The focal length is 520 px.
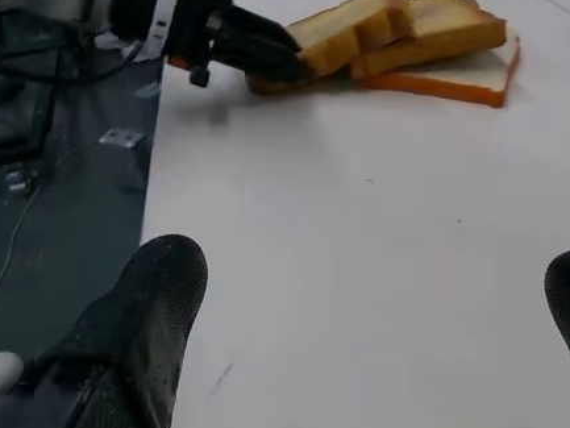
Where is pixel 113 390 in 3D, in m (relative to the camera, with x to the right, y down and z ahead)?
(-0.021, 0.022, 0.065)

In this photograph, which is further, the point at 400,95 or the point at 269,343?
the point at 400,95

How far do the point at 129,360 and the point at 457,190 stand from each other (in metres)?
0.252

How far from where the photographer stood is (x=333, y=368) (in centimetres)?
20.5

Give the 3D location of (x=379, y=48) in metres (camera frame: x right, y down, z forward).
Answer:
(0.071, -0.123, 0.385)

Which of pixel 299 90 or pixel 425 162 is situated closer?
pixel 425 162

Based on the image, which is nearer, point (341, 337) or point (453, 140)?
point (341, 337)

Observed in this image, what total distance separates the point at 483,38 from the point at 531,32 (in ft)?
0.407

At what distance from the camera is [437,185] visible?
0.294 m

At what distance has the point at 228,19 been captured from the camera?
369 millimetres

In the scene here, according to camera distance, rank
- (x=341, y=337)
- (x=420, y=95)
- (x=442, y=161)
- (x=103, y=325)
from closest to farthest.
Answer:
(x=103, y=325), (x=341, y=337), (x=442, y=161), (x=420, y=95)

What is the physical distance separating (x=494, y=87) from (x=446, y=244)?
165 mm

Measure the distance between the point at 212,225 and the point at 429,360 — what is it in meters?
0.140

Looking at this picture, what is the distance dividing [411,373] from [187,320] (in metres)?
0.131

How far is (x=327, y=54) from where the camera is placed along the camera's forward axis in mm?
390

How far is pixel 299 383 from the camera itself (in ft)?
0.660

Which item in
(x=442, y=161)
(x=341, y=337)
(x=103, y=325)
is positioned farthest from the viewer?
(x=442, y=161)

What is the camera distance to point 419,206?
280 mm

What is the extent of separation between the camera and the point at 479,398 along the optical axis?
0.185 metres

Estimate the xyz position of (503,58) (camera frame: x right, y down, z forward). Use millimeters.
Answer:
(172, -122, 398)

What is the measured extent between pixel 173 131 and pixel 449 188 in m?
0.200

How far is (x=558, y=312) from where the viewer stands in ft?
0.310

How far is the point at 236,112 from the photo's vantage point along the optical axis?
0.392 meters
